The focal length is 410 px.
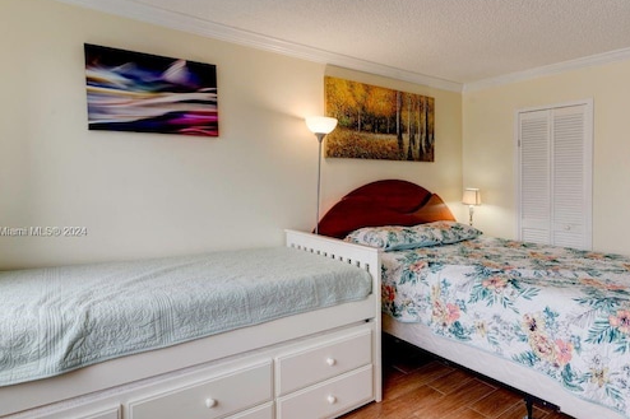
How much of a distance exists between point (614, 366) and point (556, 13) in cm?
207

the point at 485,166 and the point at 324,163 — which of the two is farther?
the point at 485,166

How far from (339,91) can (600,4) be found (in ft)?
5.89

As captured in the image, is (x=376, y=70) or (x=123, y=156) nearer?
(x=123, y=156)

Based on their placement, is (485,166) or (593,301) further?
(485,166)

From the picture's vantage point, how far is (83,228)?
242 centimetres

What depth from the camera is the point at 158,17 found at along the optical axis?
2610 millimetres

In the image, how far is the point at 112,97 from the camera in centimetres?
247

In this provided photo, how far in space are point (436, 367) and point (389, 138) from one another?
1989 millimetres

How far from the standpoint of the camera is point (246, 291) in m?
1.87

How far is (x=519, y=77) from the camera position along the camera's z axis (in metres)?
3.85

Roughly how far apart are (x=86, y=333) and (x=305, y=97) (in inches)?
91.1

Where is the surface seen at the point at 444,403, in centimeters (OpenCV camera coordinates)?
(76, 114, 232)

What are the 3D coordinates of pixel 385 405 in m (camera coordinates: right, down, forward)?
(0.41, 1.13, 2.30)

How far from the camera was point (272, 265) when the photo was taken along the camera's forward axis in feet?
7.70

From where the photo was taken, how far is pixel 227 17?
268 centimetres

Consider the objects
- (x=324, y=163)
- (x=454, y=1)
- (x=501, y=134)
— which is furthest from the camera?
(x=501, y=134)

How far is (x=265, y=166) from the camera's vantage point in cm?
306

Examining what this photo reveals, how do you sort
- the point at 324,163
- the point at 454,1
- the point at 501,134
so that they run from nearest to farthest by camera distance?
the point at 454,1, the point at 324,163, the point at 501,134

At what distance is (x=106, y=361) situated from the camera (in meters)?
1.54

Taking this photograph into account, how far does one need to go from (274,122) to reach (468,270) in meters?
1.72

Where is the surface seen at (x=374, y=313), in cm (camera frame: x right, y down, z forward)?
(34, 60, 231)

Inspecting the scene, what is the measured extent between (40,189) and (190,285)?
1108 millimetres
